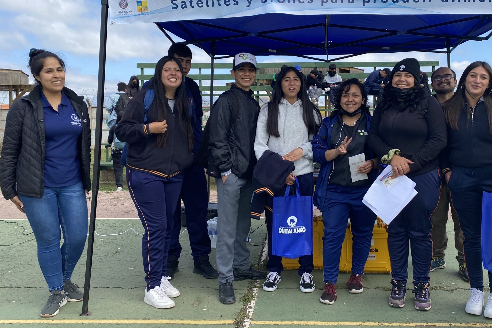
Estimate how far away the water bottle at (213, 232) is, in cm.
460.5
